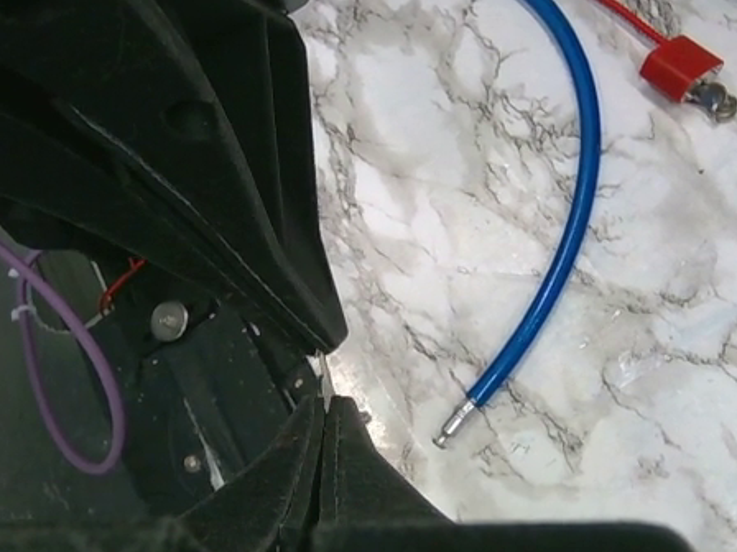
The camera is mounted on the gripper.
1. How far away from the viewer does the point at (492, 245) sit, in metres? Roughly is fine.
Depth: 0.40 m.
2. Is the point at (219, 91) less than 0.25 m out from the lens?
Yep.
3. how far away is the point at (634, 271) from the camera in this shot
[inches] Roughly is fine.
That's 15 in.
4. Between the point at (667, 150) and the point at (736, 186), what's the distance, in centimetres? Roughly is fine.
My estimate is 4 cm.
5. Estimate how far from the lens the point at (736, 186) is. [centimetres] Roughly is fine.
Close to 37 cm.
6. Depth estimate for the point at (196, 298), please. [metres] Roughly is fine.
Roughly 0.45 m from the viewpoint.
